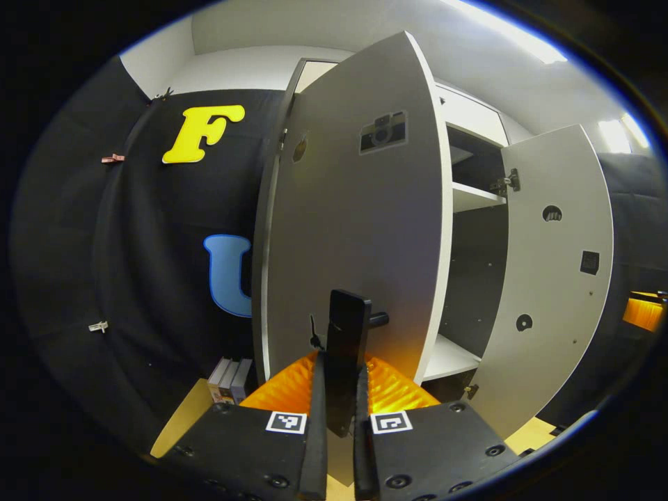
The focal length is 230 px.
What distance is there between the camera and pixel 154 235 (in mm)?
595

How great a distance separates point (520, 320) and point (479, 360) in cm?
18.9

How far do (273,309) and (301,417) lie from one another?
248mm

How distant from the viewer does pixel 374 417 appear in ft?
0.203

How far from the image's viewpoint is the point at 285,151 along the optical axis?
305 mm

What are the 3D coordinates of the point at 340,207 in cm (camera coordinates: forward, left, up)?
(19.3, -0.6, 4.4)

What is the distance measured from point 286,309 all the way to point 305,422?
214mm

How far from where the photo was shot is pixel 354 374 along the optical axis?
11.4 cm

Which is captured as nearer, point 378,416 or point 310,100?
point 378,416

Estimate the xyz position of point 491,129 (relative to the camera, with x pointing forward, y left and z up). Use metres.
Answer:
(0.370, -0.391, 0.347)

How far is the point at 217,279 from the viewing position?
0.672 m

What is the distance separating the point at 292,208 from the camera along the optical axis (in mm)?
267

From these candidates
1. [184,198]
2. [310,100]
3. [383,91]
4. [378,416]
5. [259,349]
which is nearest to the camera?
[378,416]

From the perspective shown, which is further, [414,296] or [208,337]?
[208,337]

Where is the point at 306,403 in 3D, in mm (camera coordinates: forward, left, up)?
(77, 13, -78)

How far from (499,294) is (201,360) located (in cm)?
102.6

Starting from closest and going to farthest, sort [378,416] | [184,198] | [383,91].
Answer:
[378,416]
[383,91]
[184,198]

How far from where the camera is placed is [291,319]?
0.841ft

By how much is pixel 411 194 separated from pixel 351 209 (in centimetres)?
5.8

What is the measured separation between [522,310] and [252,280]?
523 mm

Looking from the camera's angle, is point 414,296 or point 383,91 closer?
point 414,296

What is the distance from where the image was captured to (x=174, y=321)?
63.4cm

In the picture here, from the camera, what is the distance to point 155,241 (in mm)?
599
